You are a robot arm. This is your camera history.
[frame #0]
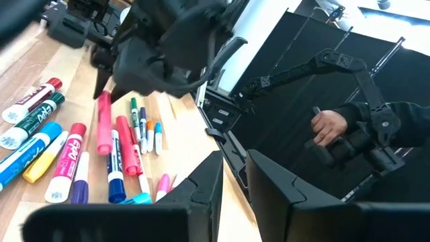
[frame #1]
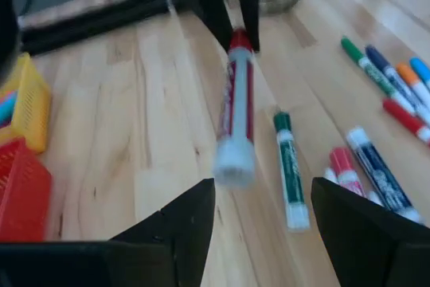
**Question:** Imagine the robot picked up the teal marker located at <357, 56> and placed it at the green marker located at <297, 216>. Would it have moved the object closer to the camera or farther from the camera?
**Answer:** closer

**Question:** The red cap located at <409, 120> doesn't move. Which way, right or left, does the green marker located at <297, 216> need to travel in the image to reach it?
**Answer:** right

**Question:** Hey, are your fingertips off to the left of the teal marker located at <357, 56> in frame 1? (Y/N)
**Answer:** Y

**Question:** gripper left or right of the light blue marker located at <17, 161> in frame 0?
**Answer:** right

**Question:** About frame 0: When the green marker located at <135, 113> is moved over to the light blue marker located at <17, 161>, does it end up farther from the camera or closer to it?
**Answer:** closer

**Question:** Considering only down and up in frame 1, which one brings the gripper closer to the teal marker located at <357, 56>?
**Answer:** up

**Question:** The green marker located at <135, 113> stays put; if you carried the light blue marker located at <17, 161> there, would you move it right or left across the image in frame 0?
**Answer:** right

